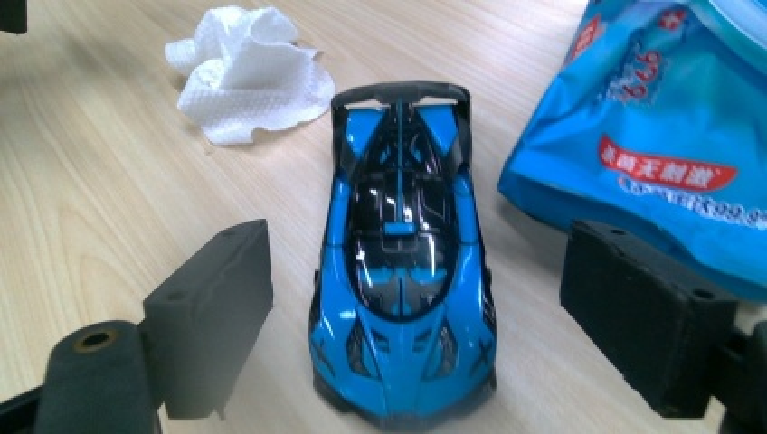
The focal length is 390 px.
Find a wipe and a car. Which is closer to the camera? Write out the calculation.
Wipe: at (259, 85), depth: about 23.5 cm
Car: at (404, 330), depth: about 13.8 cm
Comparison: 13.8 < 23.5
Closer to the camera: car
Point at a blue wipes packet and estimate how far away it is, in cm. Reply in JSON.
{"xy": [637, 158], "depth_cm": 15.3}
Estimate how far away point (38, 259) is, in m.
0.196
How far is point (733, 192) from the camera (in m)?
0.140
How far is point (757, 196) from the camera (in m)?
0.138
